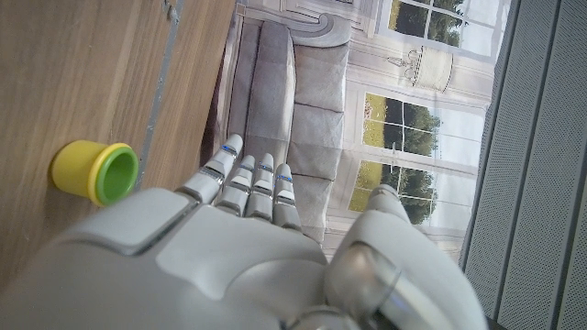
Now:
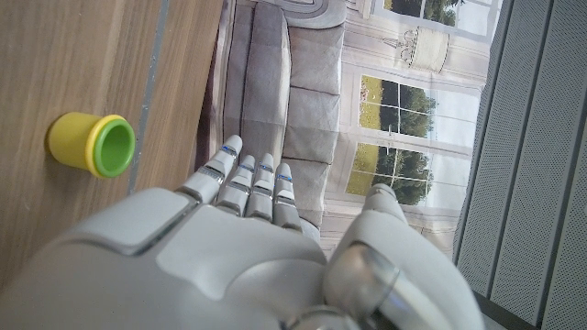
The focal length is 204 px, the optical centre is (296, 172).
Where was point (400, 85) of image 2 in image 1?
[404, 103]
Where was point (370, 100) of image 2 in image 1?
[373, 117]
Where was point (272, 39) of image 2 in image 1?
[278, 57]
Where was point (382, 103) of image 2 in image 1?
[385, 120]
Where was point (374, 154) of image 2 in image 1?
[378, 172]
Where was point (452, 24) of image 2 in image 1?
[456, 44]
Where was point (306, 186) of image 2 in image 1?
[308, 202]
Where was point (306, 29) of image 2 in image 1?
[311, 48]
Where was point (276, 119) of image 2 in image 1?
[280, 135]
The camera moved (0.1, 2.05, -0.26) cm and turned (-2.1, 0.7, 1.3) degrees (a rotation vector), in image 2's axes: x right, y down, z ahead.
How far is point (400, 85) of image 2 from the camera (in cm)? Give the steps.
Same point in image 1: (404, 103)
Lens distortion: small, but non-square pixels can throw off triangulation
Depth ≈ 61.4 cm
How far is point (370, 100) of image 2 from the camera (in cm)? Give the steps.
Same point in image 1: (373, 117)
Lens distortion: small
Without the rotation = (373, 117) rotated by (2.1, -0.7, -1.3) degrees = (370, 107)
Parallax in y = 107 - 100 = 7 px, too small to triangulate
Depth ≈ 59.0 cm
